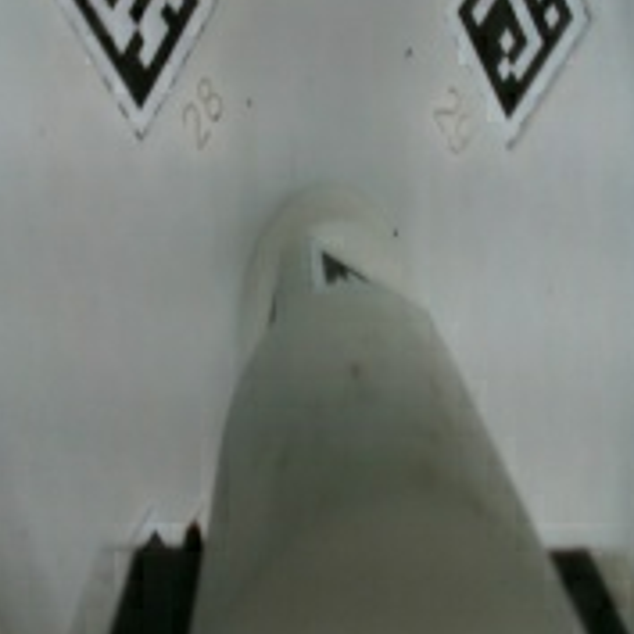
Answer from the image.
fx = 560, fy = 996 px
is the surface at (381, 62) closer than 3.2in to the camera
nope
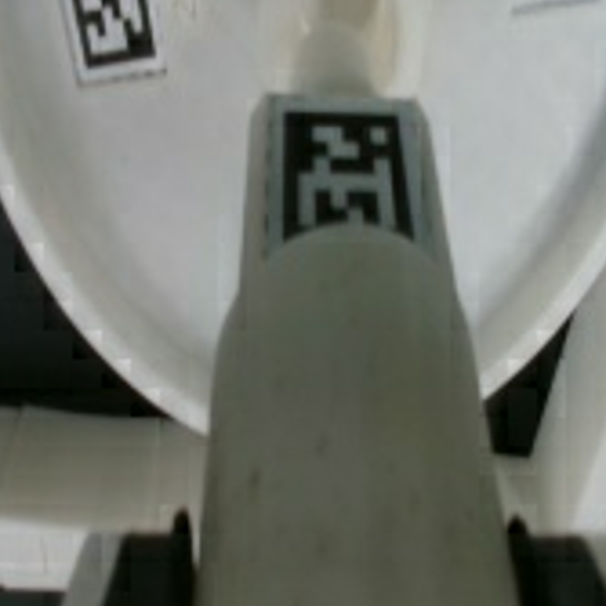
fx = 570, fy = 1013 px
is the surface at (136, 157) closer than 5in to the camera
nope
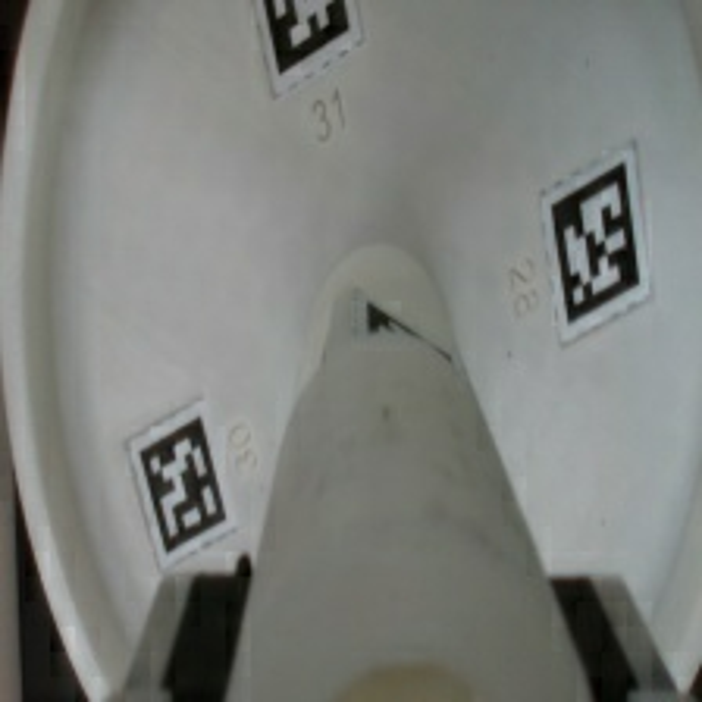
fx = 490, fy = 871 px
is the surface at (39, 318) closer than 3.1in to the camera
nope
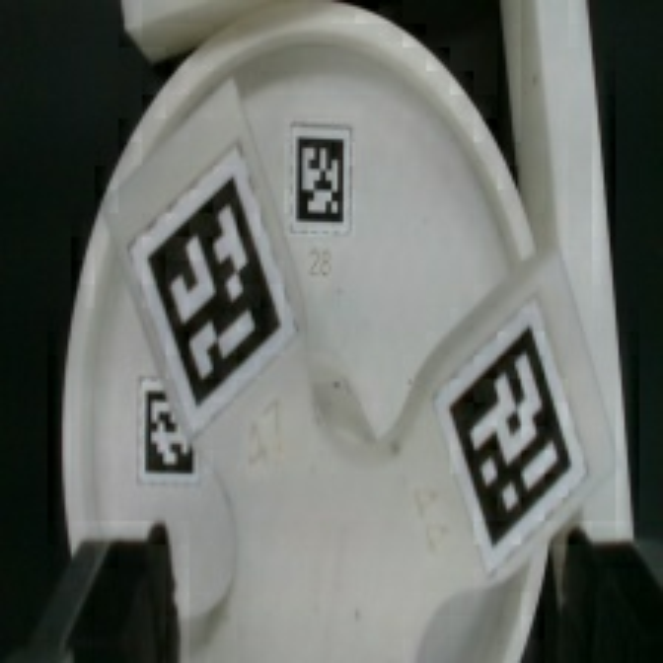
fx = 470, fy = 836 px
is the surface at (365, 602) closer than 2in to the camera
nope
